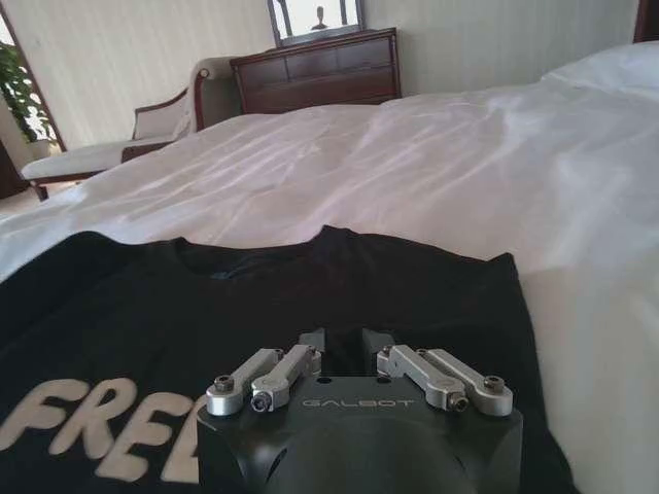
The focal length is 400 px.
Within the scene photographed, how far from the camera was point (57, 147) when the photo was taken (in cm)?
409.4

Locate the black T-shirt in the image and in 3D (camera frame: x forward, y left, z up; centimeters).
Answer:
(153, 309), at (33.0, 14.0, -4.9)

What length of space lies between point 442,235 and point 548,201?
130mm

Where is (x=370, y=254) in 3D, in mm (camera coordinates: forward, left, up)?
(353, -40, -4)

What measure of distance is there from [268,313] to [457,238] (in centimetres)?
19.5

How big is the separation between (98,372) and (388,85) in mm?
2767

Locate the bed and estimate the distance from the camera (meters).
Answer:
(434, 166), 0.563 meters

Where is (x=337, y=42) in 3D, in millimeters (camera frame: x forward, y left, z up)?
(2646, -81, 1372)

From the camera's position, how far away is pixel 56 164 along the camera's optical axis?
3.23 m

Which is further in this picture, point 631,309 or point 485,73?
point 485,73

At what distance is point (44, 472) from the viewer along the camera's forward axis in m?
0.21

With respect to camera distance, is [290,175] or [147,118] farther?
[147,118]

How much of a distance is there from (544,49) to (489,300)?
331.7cm

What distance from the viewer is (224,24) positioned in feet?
10.37

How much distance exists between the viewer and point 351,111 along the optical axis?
3.886 ft

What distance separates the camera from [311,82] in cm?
278.9

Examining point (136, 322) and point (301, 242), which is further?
point (301, 242)

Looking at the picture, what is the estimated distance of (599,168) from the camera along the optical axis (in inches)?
17.75

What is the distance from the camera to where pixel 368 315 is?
0.29 meters
